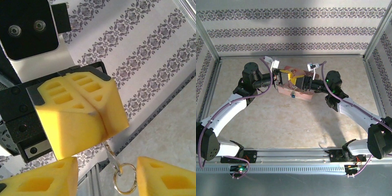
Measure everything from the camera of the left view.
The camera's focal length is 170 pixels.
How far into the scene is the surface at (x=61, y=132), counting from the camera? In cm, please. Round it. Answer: 9 centimetres
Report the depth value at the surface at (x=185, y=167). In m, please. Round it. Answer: 0.43 metres
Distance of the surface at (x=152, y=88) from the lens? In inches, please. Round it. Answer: 29 inches
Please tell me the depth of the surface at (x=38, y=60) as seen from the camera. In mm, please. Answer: 150 millimetres
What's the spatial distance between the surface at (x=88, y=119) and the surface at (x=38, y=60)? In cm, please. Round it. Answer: 9 centimetres
